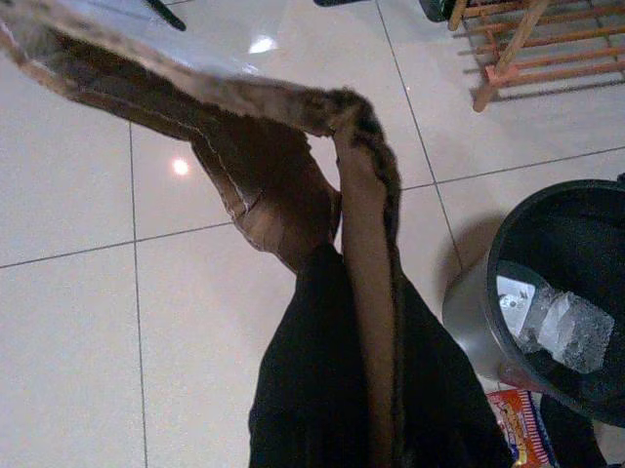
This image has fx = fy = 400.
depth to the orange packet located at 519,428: 57.5 cm
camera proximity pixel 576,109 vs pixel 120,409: pixel 120,409
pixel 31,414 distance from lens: 61.6 cm
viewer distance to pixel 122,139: 75.0 cm
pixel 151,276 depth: 67.4 cm
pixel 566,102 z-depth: 73.4 cm
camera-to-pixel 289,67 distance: 78.6 cm
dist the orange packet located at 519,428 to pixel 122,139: 83.2 cm
